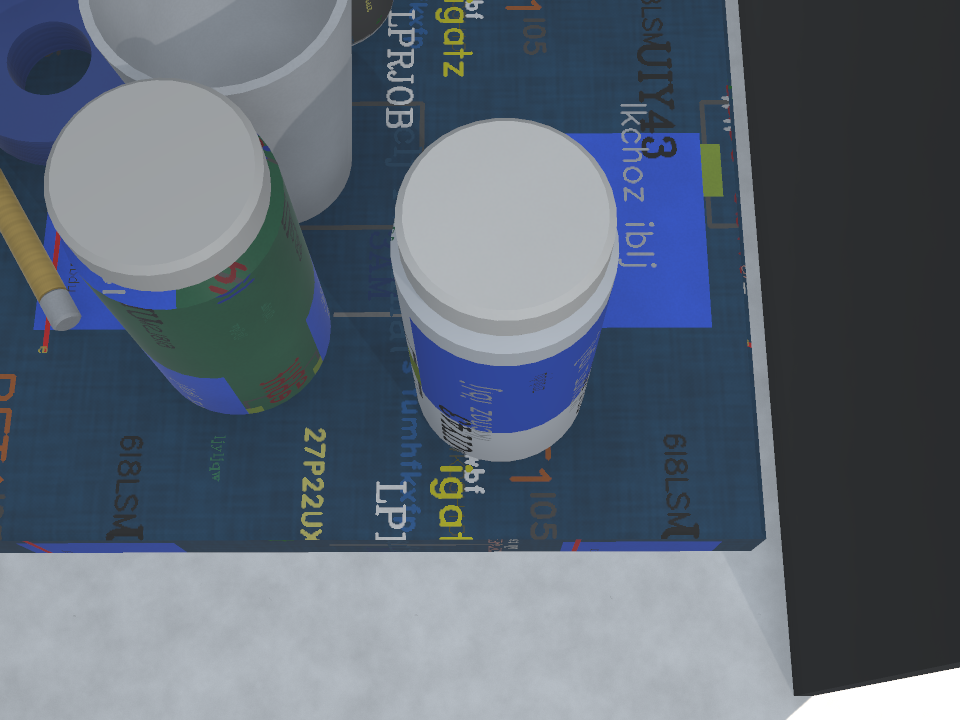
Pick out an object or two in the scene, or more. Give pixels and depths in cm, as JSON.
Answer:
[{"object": "jar", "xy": [190, 241], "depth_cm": 31.1}]

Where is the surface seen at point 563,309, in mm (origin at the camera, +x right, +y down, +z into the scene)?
(20, -12, 295)

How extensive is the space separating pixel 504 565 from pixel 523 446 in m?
0.937

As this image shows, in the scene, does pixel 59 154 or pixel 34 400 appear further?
pixel 34 400

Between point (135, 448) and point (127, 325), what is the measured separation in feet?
0.287

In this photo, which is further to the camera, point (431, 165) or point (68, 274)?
point (68, 274)

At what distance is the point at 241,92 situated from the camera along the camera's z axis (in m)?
0.343

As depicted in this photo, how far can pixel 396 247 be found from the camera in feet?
1.036

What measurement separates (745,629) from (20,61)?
103.2 centimetres

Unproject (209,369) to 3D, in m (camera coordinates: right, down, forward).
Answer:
(-0.084, 0.003, 0.377)

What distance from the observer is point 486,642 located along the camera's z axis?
4.246 feet

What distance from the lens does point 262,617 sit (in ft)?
4.278

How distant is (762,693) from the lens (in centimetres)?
127.6

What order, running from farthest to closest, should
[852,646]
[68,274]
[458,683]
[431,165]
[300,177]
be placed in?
[458,683]
[852,646]
[68,274]
[300,177]
[431,165]

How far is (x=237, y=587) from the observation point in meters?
1.314

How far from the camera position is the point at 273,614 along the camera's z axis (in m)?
1.305

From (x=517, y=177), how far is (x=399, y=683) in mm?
1058

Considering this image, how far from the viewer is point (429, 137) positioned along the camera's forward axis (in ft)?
1.531
